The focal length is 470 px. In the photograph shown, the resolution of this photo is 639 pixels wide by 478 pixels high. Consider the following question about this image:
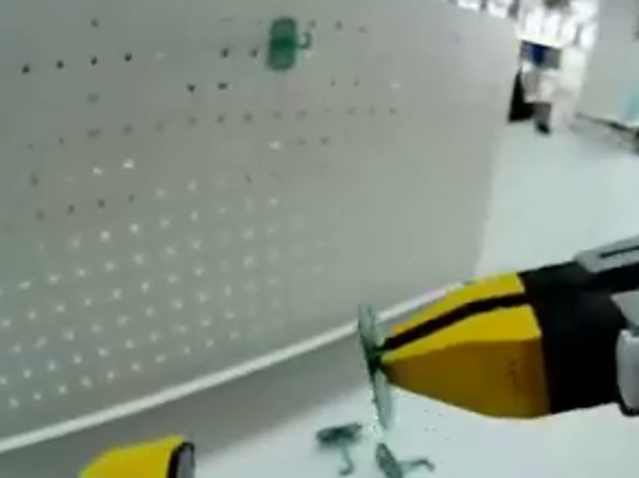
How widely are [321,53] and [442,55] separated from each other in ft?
0.488

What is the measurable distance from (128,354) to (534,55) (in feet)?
13.936

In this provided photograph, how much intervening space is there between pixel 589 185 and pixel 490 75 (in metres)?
0.833

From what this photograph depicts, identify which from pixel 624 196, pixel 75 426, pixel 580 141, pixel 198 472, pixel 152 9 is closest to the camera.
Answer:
pixel 152 9

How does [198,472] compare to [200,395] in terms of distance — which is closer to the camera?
[198,472]

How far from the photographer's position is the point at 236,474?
1.164ft

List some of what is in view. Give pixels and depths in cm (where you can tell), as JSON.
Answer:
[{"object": "pegboard", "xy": [161, 183], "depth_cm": 35.3}, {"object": "hook", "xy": [374, 358]}]

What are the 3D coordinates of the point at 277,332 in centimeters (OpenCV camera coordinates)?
(-4.6, 9.5, 47.9)

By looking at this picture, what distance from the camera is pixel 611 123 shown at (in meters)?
1.851

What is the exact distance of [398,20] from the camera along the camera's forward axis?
405 millimetres

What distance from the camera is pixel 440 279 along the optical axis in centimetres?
60.2

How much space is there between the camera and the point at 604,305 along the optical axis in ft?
0.336

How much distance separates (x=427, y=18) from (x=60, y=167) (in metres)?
0.360

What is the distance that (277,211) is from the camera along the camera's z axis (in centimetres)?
42.4

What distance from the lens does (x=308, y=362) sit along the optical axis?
488 millimetres

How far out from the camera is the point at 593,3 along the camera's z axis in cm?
402.2

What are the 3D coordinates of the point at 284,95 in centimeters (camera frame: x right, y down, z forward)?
(-3.3, -11.8, 37.9)

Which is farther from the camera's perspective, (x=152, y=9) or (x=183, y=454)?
(x=152, y=9)
